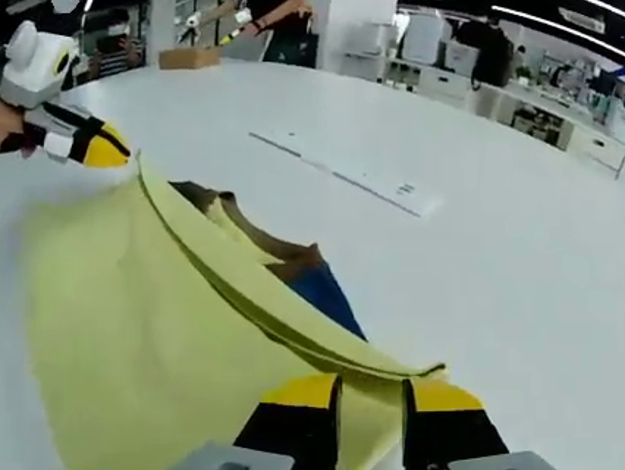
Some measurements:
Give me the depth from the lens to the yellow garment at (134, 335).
Somewhere near 16.1 centimetres.
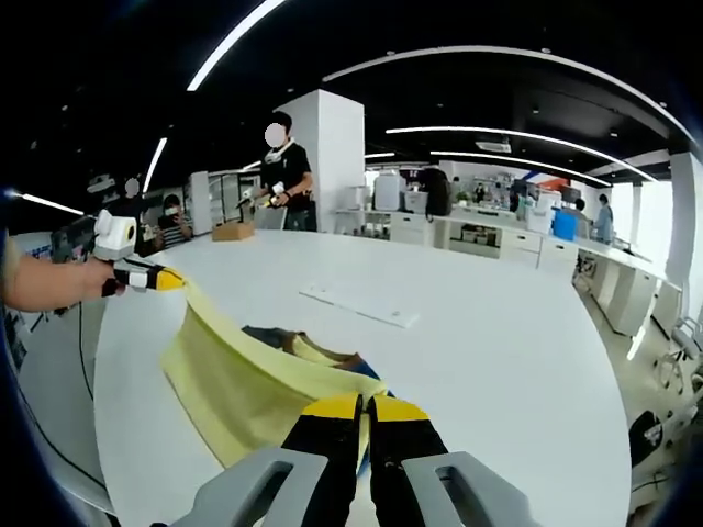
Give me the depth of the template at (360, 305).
Somewhere near 50.6 centimetres.
